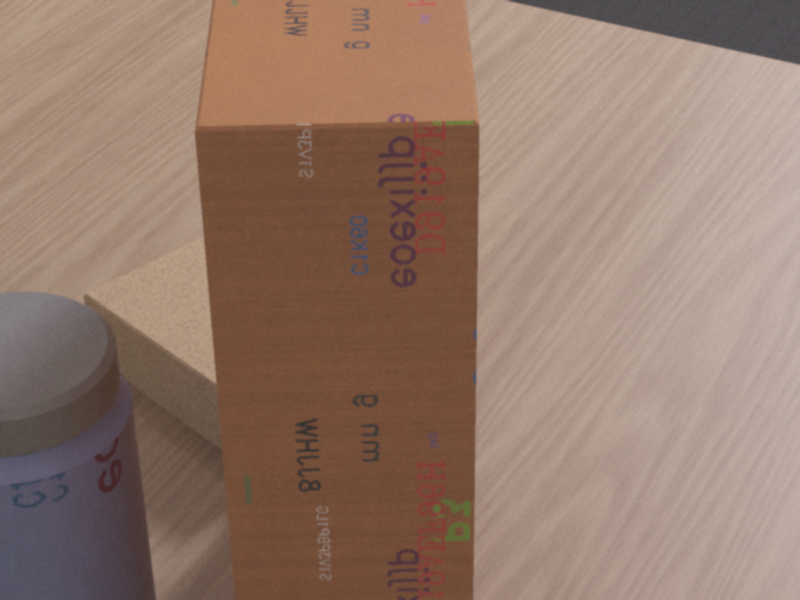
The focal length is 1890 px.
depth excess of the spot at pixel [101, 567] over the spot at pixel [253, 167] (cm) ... 13
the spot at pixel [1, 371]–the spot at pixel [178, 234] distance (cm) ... 28
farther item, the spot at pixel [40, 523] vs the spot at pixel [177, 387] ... spot at pixel [177, 387]
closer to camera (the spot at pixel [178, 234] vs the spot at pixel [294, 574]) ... spot at pixel [294, 574]
